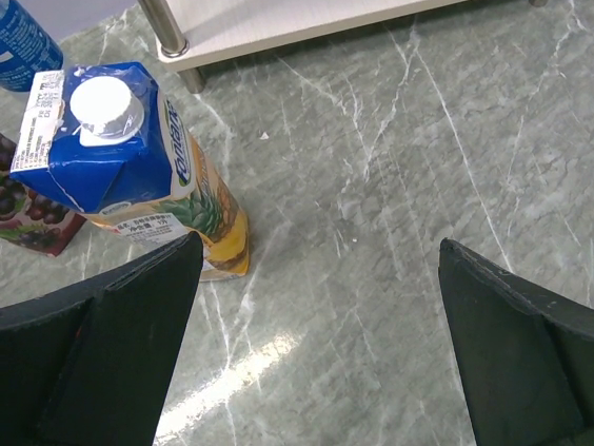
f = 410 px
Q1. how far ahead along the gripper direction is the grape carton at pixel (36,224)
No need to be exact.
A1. approximately 13cm

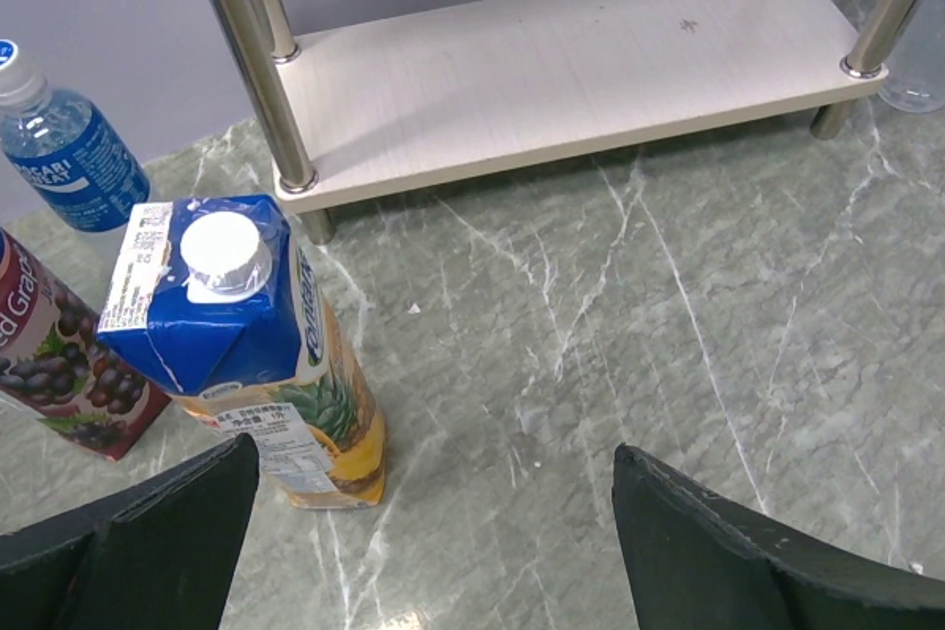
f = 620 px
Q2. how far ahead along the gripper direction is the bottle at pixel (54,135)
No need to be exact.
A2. approximately 26cm

